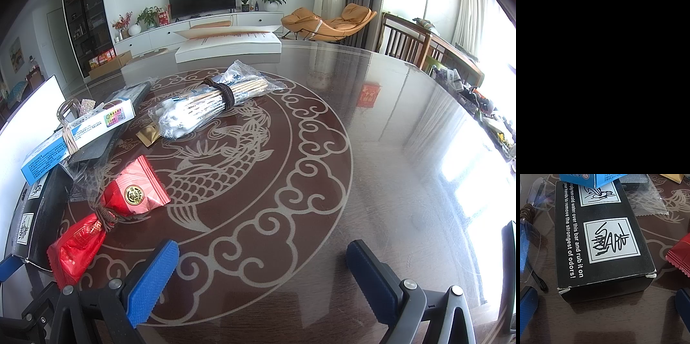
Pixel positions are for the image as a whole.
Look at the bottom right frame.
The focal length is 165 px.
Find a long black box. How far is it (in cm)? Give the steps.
Location: (602, 238)
Endpoints: (555, 242), (644, 238)
Apparent size = √((644 - 555)² + (242 - 238)²) = 89 px
Physical size ≈ 5.6 cm
Depth = focal length · physical size / apparent size = 165 · 5.6 / 89 = 10.4 cm
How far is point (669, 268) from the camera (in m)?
0.128
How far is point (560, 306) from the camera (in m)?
0.111
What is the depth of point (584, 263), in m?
0.092
